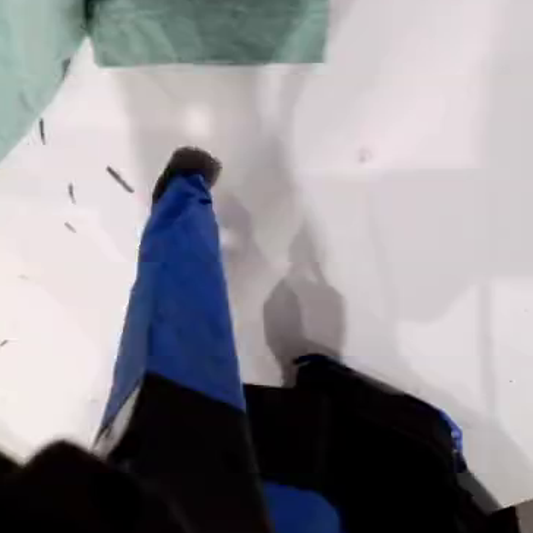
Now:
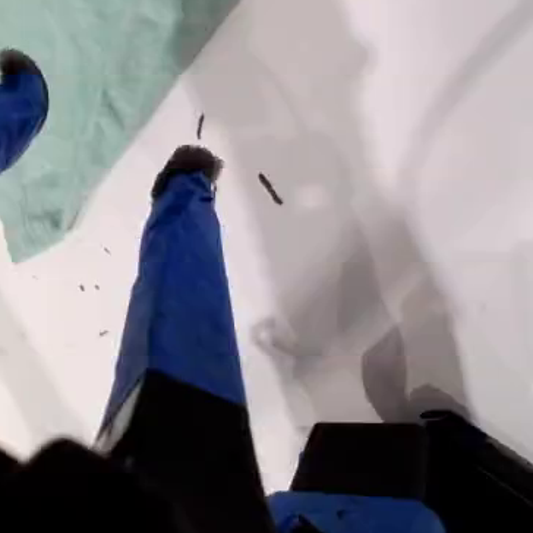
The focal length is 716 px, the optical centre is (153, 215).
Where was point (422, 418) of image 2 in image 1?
[296, 363]
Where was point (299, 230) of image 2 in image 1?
hidden
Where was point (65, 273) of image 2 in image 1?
out of view
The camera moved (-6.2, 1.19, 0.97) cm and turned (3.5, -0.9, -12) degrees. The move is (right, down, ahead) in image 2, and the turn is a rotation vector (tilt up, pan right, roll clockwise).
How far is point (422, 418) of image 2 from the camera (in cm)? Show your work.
In image 1: (296, 363)
Lens distortion: small
With the camera's turn undone = (296, 363) rotated by (-3.5, 0.9, 12) degrees = (271, 438)
Shift in x = 271 - 422 = -151 px
Pixels from centre = 271 - 153 = 118 px
Depth = (focal length * move right - pixels from centre * move ahead) / shift = (716 * (-6.2) - 118 * 0.97) / (-151) = (-4439.2 - 114.46) / (-151) = -4553.66 / (-151) = 30.2 cm
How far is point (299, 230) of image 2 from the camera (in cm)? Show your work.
In image 1: hidden, so can't triangulate
Estimated depth ≈ 30.1 cm
